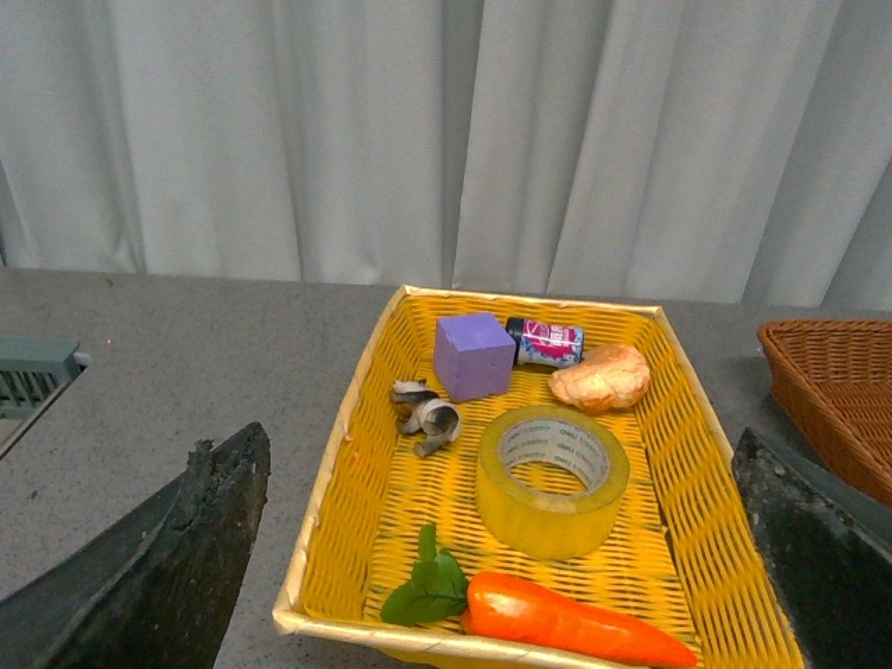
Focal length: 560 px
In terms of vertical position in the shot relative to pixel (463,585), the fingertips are further up.
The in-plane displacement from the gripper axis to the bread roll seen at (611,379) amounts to 14 cm right and 21 cm down.
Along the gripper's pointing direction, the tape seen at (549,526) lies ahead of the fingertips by 18 cm.
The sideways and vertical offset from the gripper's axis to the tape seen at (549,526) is 6 cm right and 22 cm down.
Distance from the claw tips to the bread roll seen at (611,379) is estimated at 42 cm.
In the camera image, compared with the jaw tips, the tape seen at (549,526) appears lower.
